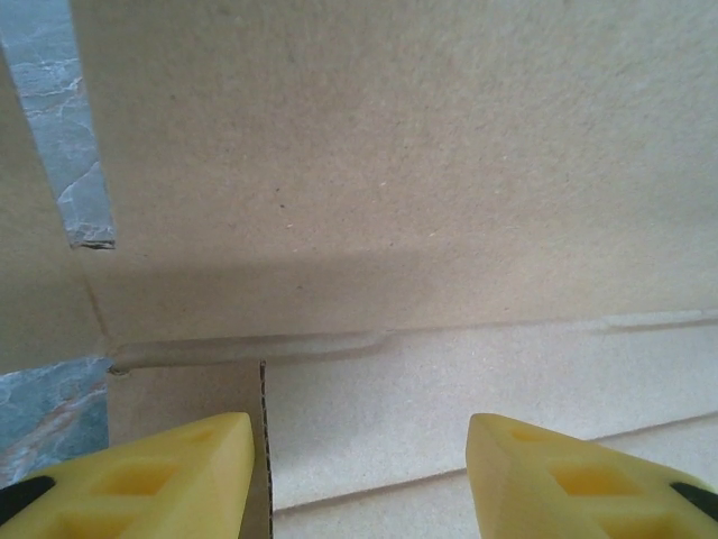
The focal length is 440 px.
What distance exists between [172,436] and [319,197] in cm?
5.3

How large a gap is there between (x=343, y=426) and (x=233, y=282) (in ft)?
0.216

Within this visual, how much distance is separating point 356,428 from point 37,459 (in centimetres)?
8.9

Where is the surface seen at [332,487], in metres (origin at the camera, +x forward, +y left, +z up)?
(0.138, 0.007, -0.068)

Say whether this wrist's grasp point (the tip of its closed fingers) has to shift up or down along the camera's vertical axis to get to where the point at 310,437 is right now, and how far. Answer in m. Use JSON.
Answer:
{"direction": "down", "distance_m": 0.019}

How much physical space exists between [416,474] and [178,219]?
114 millimetres

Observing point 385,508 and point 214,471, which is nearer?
point 214,471

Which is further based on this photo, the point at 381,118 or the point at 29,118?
the point at 29,118

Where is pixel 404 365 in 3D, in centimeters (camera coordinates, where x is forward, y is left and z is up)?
(15.9, -1.8, -3.4)

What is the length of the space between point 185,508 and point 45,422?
7.7 cm

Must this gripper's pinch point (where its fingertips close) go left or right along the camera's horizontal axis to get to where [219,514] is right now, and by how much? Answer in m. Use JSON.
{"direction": "left", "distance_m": 0.024}

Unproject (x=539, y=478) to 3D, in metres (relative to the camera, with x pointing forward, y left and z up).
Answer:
(0.064, -0.027, -0.031)

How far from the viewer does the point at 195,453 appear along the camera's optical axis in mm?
72

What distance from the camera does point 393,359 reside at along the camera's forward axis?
6.24 inches

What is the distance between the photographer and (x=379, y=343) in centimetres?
15.8

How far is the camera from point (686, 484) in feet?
0.206

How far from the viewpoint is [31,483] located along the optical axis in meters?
0.063

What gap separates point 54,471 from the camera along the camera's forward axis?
6.6 cm

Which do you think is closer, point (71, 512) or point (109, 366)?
point (71, 512)

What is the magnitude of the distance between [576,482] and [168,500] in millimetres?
63

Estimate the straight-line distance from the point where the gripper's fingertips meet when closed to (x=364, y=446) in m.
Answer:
0.057

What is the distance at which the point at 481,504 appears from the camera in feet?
0.278

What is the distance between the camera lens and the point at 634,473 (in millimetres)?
66

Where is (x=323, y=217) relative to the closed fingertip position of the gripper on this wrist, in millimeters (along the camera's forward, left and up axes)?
(3, 8, 46)

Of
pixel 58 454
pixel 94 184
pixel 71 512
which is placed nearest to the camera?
pixel 71 512

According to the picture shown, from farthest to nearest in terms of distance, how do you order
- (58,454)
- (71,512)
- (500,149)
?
(58,454), (500,149), (71,512)

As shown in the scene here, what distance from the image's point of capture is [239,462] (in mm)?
85
